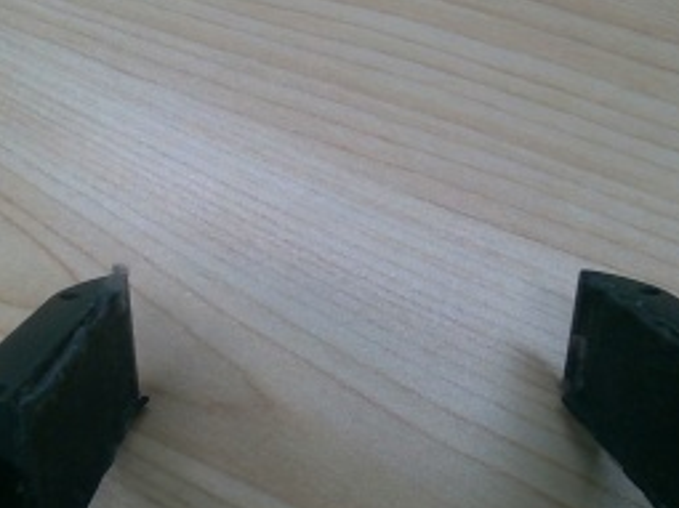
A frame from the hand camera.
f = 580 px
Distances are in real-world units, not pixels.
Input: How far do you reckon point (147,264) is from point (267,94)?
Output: 5.6 centimetres
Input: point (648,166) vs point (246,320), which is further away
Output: point (648,166)
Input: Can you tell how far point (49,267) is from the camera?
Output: 12.5 centimetres
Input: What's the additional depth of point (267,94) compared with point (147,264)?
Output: 2.4 centimetres
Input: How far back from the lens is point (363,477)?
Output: 10.9 centimetres
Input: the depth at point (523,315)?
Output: 12.8 centimetres
